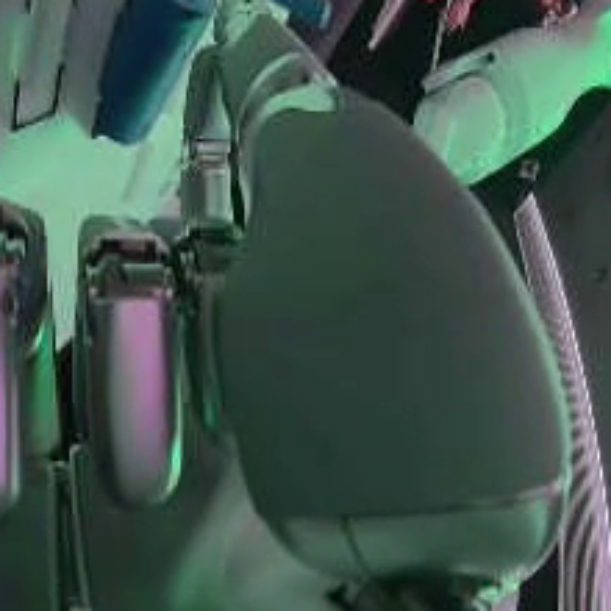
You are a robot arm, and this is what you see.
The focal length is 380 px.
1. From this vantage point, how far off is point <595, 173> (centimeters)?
227.2 centimeters
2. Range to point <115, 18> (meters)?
0.093 meters
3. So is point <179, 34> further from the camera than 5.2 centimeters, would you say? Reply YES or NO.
YES
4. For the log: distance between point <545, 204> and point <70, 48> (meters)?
3.480 meters
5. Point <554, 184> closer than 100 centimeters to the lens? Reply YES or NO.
NO
